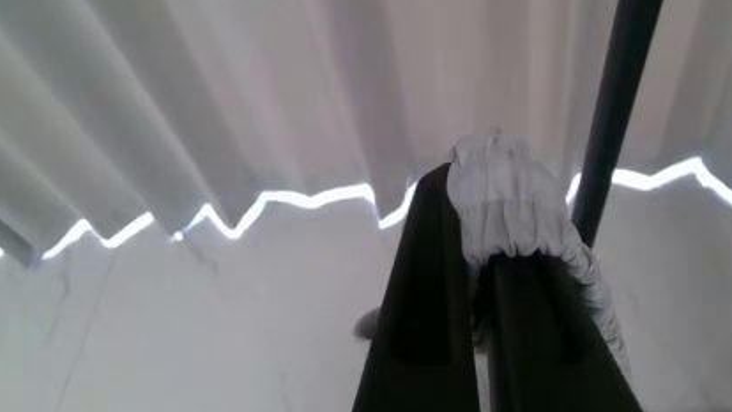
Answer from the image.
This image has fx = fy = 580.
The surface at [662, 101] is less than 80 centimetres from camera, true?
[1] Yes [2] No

2

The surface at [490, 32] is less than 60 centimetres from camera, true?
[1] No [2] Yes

1

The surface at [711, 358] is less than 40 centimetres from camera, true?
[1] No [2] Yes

1

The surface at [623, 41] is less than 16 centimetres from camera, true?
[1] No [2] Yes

1

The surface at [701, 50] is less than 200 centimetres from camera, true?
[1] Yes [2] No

1

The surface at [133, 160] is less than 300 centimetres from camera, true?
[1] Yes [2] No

1

